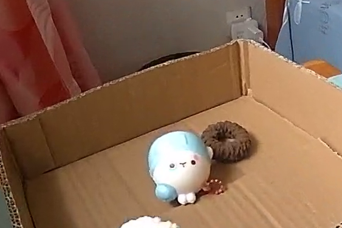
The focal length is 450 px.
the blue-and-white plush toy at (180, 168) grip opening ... 46 mm
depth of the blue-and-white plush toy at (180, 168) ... 317 mm
